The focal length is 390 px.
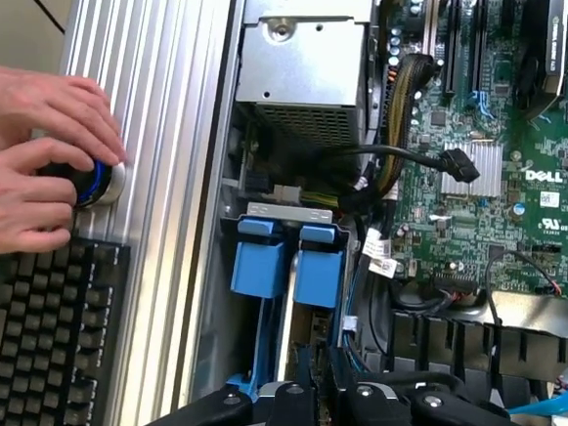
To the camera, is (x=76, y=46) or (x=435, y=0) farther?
(x=76, y=46)

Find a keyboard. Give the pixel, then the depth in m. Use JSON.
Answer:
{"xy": [46, 327], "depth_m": 0.361}

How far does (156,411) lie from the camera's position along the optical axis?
1.200ft

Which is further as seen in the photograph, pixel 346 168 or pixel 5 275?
pixel 5 275

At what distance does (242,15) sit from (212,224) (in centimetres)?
11.2

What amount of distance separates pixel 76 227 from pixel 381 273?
32.4cm

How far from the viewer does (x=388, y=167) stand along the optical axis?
25.2cm

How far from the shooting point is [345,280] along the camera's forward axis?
0.193 meters

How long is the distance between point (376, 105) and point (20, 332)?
1.309 feet

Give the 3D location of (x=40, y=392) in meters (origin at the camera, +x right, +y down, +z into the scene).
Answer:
(-0.226, 0.167, 0.355)

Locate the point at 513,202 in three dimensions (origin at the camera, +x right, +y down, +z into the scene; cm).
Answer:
(18.2, -0.8, 30.0)

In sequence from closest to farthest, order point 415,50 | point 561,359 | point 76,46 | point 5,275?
point 561,359, point 415,50, point 5,275, point 76,46

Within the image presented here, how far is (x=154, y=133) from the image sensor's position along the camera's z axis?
40.5 cm

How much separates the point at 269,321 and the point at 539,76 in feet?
0.778

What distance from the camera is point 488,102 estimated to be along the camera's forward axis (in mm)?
315

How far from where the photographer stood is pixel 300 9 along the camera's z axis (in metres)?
0.199

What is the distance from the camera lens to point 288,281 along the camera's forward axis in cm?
20.2

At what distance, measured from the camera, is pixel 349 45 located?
0.193 metres
